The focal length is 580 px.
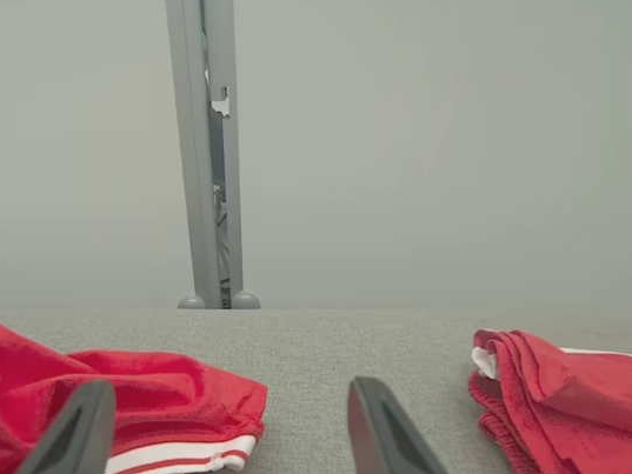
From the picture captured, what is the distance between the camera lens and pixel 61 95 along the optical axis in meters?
0.689

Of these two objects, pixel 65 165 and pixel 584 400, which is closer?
pixel 584 400

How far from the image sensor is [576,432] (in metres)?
0.273

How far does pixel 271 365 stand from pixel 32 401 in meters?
0.188

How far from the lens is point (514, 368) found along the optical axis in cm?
31.2

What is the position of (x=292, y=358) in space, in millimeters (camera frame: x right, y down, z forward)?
(-16, 84, 401)

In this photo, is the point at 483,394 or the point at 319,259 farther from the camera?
the point at 319,259

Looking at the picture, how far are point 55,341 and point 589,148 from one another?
628mm

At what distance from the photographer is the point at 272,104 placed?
0.715 meters

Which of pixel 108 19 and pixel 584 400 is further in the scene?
pixel 108 19

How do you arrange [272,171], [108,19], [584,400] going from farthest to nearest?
[272,171] → [108,19] → [584,400]

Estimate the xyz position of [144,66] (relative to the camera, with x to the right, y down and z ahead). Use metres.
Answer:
(-0.198, -0.194, 0.685)

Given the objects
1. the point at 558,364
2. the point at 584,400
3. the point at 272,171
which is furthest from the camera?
the point at 272,171

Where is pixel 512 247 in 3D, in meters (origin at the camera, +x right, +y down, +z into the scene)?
(0.242, 0.017, 0.785)

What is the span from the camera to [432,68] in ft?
2.323

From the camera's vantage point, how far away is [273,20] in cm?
68.4

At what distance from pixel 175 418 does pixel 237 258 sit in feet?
1.739

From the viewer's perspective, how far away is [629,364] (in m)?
0.355

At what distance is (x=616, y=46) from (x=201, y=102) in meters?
0.450

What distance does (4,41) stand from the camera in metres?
0.666

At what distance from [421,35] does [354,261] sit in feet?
0.878

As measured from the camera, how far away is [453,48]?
703 mm

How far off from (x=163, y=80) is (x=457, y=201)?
0.379 meters
